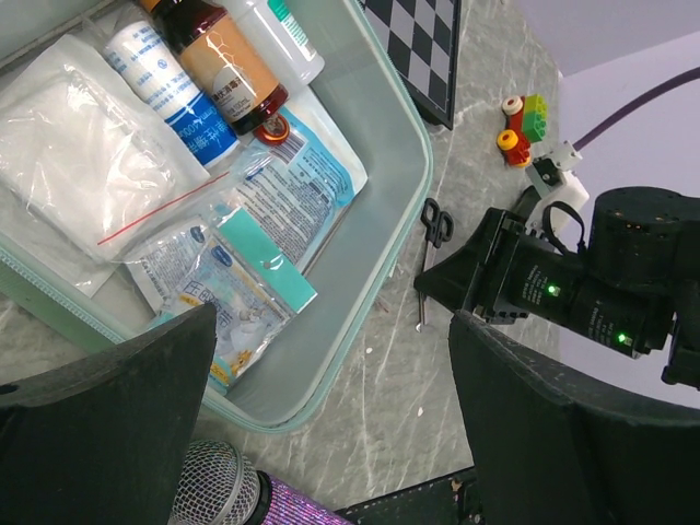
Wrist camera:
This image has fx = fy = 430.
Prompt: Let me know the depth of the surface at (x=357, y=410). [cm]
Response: Approximately 38.2 centimeters

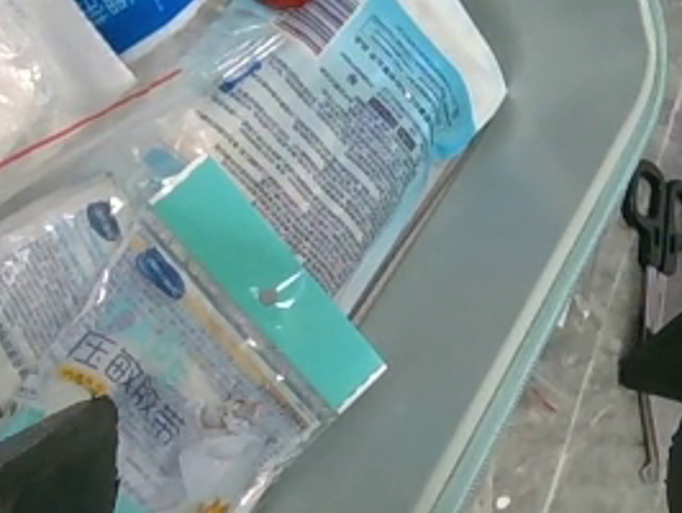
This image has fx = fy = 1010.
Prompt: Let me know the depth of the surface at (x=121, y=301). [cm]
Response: Approximately 25.0 centimeters

